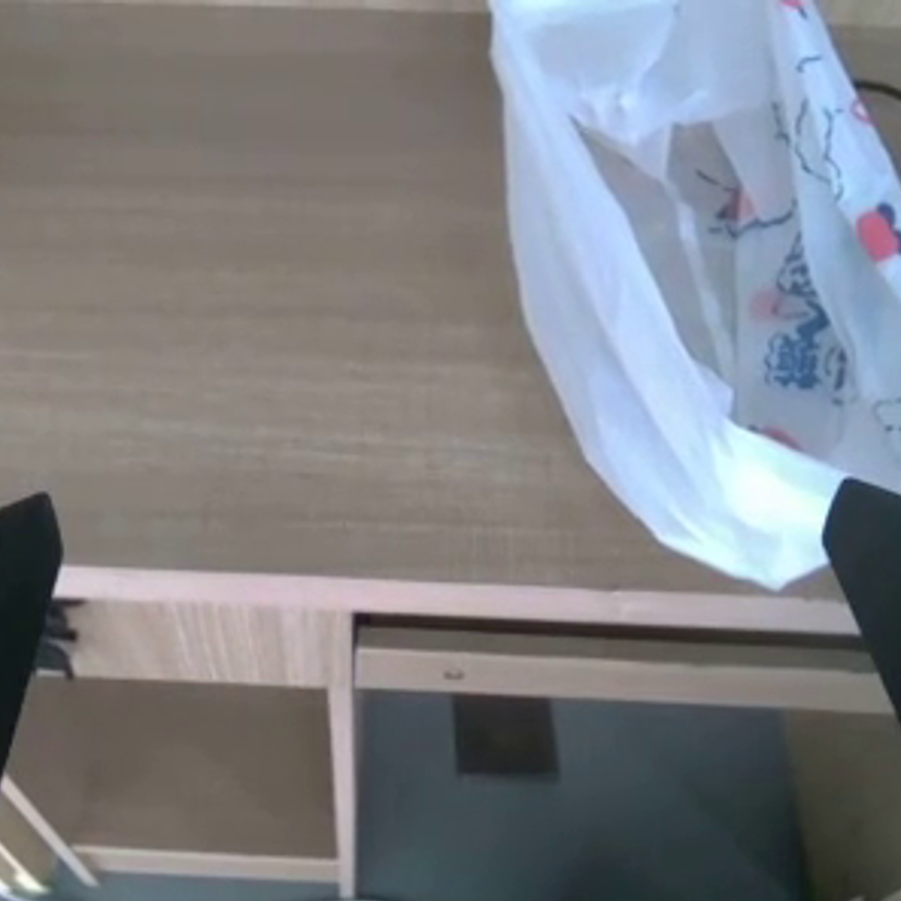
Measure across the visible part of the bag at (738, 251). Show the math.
True span: about 18.2 cm
Edges: (531, 337), (899, 185)
Apparent span = sqrt((899 - 531)^2 + (337 - 185)^2) = 398 px
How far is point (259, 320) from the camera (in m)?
0.526
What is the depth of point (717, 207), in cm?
55.7
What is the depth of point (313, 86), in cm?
64.2
